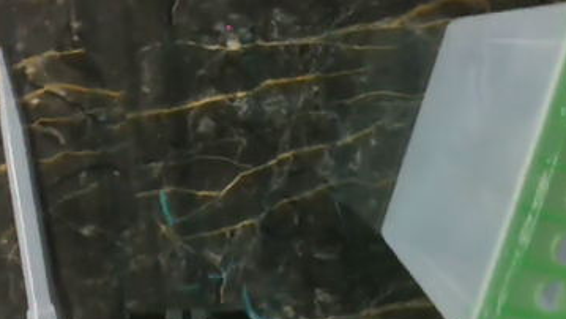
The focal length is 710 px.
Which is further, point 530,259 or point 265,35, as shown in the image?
point 265,35

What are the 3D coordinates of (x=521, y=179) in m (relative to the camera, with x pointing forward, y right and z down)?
(0.250, 0.079, 0.006)

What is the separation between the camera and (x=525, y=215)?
24.8 centimetres

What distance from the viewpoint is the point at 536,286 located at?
0.820 feet

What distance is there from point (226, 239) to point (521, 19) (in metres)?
0.176

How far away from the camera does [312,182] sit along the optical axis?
37.2 cm

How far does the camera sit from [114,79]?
1.143ft

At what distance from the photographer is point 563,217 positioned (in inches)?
9.71

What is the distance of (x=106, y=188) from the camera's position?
0.358 metres

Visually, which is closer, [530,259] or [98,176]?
[530,259]

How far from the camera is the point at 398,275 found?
1.271 feet

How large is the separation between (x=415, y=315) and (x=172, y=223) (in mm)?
138

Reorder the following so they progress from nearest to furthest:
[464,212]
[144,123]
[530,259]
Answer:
[530,259] < [464,212] < [144,123]

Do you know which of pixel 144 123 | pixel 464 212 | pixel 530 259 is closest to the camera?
pixel 530 259

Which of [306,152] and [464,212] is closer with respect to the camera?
[464,212]

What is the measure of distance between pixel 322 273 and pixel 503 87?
14.7 cm

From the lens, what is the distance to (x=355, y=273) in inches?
15.13

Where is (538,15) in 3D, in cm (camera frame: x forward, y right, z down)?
(27.1, 9.2, -5.3)

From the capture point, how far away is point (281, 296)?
1.250 ft

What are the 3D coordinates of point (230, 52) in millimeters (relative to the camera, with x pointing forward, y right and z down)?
(354, -26, -53)

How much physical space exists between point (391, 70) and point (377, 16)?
0.028 metres

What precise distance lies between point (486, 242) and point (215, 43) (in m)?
0.163

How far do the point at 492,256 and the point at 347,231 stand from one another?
0.426 ft
